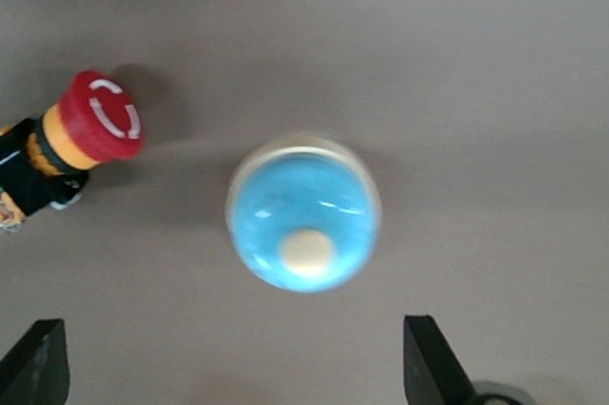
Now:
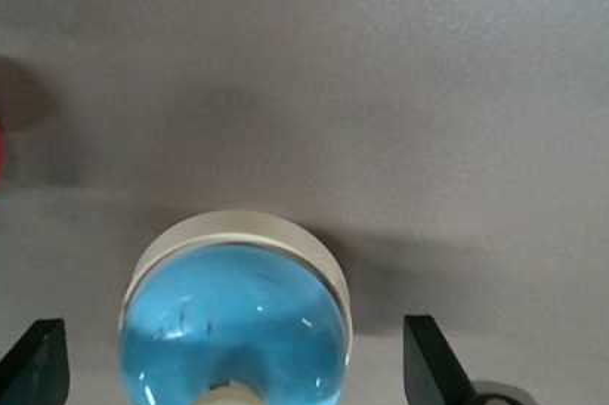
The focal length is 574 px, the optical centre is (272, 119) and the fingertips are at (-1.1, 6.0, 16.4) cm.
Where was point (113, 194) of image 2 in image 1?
[212, 140]
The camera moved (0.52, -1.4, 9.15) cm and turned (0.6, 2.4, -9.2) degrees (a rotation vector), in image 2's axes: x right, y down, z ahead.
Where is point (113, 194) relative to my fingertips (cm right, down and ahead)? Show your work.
In image 1: (212, 140)
Lens distortion: small
Without the rotation = (212, 140) rotated by (-0.6, -2.4, 9.2) degrees = (185, 134)
Disparity in x = 185 - 113 = 72 px
Pixels from centre = 185 - 272 = -87 px
Depth = (focal length * move right - pixels from centre * move ahead) / disparity = (574 * 0.52 - (-87) * 9.15) / 72 = (298.48 - (-796.05)) / 72 = 1094.53 / 72 = 15.2 cm
Right of the camera = (x - centre x) * depth / focal length = (113 - 272) * 15.2 / 574 = -4.2 cm
Down from the camera = (y - centre y) * depth / focal length = (194 - 119) * 15.2 / 574 = 2.0 cm
From the fingertips = (right, down, depth) - fingertips = (-4.2, 2.0, 15.2) - (-1.1, 6.0, 16.4) = (-3.1, -4.0, -1.2) cm
Is that point where the fingertips would close? no
